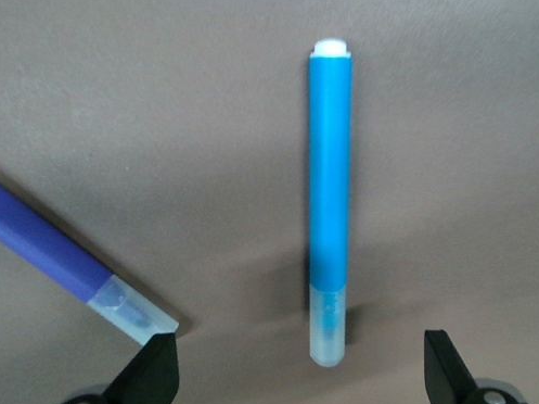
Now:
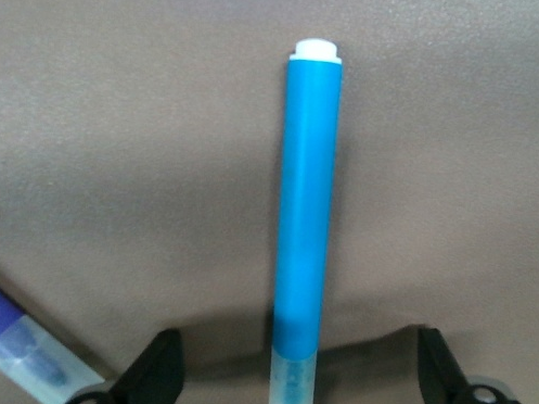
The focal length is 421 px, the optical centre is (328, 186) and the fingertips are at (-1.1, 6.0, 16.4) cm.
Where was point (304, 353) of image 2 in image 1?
[336, 286]
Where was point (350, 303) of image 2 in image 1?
[369, 247]
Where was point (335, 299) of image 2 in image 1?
[358, 243]
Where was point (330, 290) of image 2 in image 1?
[353, 237]
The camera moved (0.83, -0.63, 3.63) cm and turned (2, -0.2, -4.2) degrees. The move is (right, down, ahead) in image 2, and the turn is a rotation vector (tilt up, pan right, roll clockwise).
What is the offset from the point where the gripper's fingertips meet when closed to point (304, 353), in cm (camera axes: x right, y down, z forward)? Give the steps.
Same point in image 1: (336, 286)
Lens distortion: small
Corrected for the turn = (336, 286) rotated by (-2, 0.2, 4.2) degrees = (330, 302)
Shift in y = 302 − 353 = -51 px
Pixels from centre = 302 − 186 = 116 px
Depth = (focal length × move down − pixels from centre × move ahead) ÷ shift = (421 × (-0.63) − 116 × 3.63) ÷ (-51) = (-265.23 − 421.08) ÷ (-51) = -686.31 ÷ (-51) = 13.5 cm
Right of the camera = (x − centre x) × depth ÷ focal length = (304 − 328) × 13.5 ÷ 421 = -0.8 cm
Down from the camera = (y − centre y) × depth ÷ focal length = (353 − 186) × 13.5 ÷ 421 = 5.4 cm
From the fingertips = (right, down, depth) − fingertips = (-0.8, 5.4, 13.5) − (-1.1, 6.0, 16.4) = (0.3, -0.6, -2.9) cm
Would closing now pinch that exact spot? maybe
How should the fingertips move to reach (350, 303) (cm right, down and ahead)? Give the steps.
Same point in image 1: (369, 247)
Lens distortion: small
Corrected for the turn = (369, 247) rotated by (-2, 0.2, 4.2) degrees = (366, 265)
Shift in y = 265 − 303 = -38 px
Pixels from centre = 265 − 186 = 79 px
Depth = (focal length × move down − pixels from centre × move ahead) ÷ shift = (421 × (-0.63) − 79 × 3.63) ÷ (-38) = (-265.23 − 286.77) ÷ (-38) = -552 ÷ (-38) = 14.5 cm
Right of the camera = (x − centre x) × depth ÷ focal length = (350 − 328) × 14.5 ÷ 421 = 0.8 cm
Down from the camera = (y − centre y) × depth ÷ focal length = (303 − 186) × 14.5 ÷ 421 = 4.0 cm
From the fingertips = (right, down, depth) − fingertips = (0.8, 4.0, 14.5) − (-1.1, 6.0, 16.4) = (1.9, -2.0, -1.9) cm
Would closing now pinch that exact spot? no
